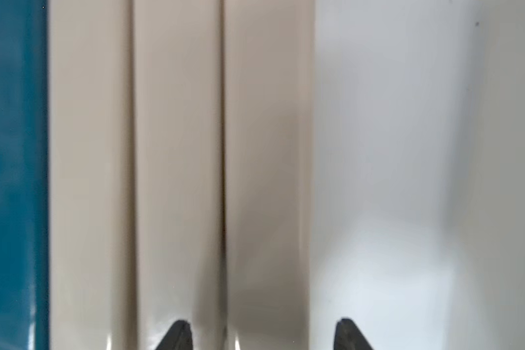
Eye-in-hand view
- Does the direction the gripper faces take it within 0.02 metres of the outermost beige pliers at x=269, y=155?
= No
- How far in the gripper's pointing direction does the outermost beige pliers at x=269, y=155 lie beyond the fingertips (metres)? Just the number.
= 0.022
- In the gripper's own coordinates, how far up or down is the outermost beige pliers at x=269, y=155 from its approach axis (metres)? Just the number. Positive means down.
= -0.043
